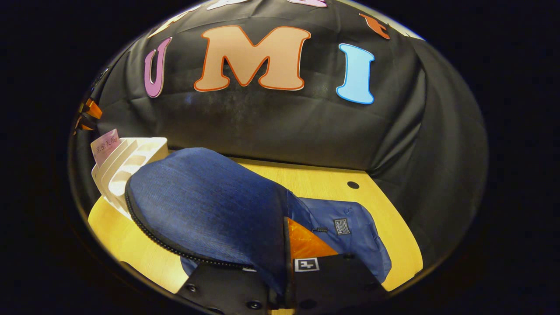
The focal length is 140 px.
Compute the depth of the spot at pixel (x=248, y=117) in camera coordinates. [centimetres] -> 41.9 centimeters
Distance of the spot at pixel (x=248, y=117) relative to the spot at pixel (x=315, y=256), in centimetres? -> 43.5 centimeters
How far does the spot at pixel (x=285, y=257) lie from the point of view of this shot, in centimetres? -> 7.5 centimeters
